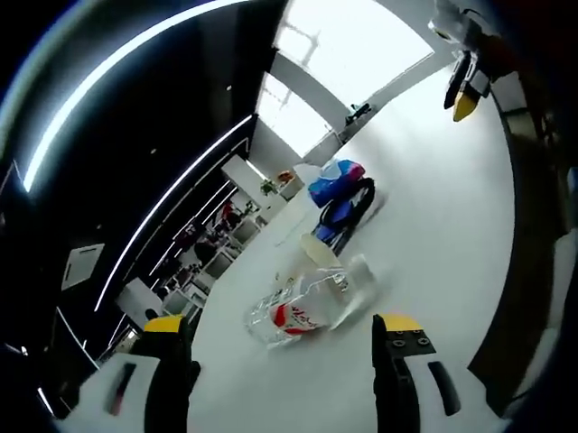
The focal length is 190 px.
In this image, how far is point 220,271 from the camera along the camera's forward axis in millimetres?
2551

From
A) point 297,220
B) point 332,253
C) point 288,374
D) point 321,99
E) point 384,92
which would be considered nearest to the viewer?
point 288,374

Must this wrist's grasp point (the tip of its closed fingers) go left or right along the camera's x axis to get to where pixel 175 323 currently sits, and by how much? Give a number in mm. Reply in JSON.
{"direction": "left", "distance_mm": 59}

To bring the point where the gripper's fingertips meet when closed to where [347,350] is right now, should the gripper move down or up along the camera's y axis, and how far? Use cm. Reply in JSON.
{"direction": "down", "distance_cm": 6.3}

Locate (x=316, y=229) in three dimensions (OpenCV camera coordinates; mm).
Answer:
(65, 2, 424)

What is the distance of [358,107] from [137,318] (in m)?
6.729

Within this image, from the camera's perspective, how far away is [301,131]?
4.032 m

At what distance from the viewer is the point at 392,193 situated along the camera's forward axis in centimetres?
29.1

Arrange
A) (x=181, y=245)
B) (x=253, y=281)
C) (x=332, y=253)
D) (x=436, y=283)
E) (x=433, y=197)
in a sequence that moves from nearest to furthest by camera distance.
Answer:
(x=436, y=283) < (x=433, y=197) < (x=332, y=253) < (x=253, y=281) < (x=181, y=245)

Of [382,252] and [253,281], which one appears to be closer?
[382,252]

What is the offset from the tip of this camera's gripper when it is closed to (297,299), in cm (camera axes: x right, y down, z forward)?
(1.3, 1.9, 5.5)

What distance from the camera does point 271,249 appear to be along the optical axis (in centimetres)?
66.0

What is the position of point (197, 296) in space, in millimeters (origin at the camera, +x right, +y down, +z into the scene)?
(-1796, 1351, 3358)

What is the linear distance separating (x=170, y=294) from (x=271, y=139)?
15.442 feet

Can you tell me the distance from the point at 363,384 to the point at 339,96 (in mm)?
3295

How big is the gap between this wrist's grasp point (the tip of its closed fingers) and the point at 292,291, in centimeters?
7.1

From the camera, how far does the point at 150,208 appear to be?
12.406 ft

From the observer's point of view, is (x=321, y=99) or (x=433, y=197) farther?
(x=321, y=99)

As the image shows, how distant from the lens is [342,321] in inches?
7.12

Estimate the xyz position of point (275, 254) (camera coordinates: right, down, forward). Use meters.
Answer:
(-0.037, 0.079, 0.575)

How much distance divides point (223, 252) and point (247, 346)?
2425mm

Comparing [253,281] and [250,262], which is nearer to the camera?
[253,281]

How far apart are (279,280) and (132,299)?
588.9 centimetres

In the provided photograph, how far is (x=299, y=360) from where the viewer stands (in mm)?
177

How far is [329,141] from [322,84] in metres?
1.024

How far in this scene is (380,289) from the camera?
17.4 centimetres

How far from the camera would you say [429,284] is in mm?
127
